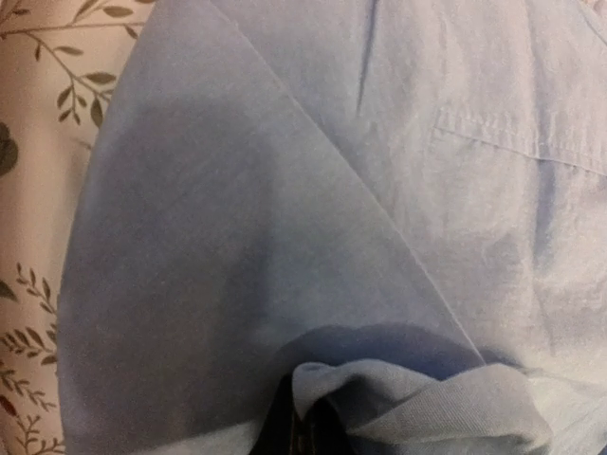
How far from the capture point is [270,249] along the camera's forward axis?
90 mm

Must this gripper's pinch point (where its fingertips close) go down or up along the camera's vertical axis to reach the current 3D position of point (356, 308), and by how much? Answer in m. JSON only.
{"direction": "up", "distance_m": 0.026}

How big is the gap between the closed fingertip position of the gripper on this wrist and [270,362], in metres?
0.014

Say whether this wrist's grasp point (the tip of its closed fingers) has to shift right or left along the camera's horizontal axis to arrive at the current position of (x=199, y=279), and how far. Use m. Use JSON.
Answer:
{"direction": "left", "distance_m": 0.028}

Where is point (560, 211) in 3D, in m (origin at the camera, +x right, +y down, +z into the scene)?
(0.107, -0.005, 0.103)

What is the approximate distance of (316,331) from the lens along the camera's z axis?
0.092 metres

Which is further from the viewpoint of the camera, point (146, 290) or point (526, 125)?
point (526, 125)

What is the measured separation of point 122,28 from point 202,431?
128 millimetres

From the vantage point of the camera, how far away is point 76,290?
78 mm

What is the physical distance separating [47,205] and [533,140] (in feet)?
0.561

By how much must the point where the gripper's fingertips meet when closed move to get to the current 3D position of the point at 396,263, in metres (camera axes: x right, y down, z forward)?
(0.029, -0.039, 0.002)

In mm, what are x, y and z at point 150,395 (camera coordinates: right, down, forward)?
(-47, 54, 84)

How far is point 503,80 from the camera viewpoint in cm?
10.2

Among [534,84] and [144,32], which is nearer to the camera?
[144,32]

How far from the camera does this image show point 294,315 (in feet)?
0.298

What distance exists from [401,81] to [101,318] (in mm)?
118

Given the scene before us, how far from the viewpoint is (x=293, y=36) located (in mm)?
87

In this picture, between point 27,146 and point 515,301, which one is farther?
point 515,301

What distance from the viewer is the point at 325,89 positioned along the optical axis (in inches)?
3.56

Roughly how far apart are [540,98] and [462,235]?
0.074 m

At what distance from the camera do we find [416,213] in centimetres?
9.6

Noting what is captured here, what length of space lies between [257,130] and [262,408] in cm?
8.4

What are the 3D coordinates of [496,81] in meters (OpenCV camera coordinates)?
(0.076, -0.055, 0.101)

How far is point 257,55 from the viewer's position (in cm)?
8.6

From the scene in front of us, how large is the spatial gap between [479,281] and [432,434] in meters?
0.056
